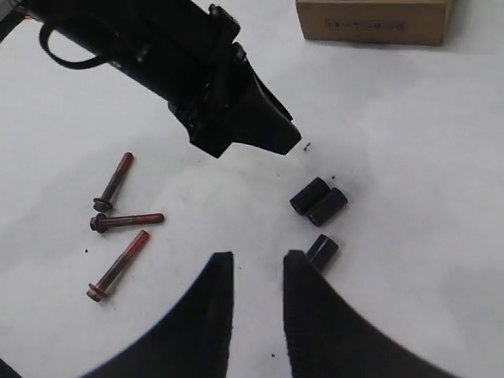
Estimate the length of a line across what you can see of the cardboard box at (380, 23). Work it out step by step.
Real span ≈ 14.9 cm
Edge pixels: (300, 23), (446, 23)
Apparent span = 446 - 300 = 146 px
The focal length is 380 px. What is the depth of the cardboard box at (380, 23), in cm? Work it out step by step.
Depth = focal length · real span / apparent span = 380 · 14.9 / 146 = 38.8 cm
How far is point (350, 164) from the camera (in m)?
0.35
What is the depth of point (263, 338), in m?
0.30
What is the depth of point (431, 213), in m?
0.31
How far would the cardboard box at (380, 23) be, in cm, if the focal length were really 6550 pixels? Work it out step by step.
Depth = focal length · real span / apparent span = 6550 · 14.9 / 146 = 668.5 cm
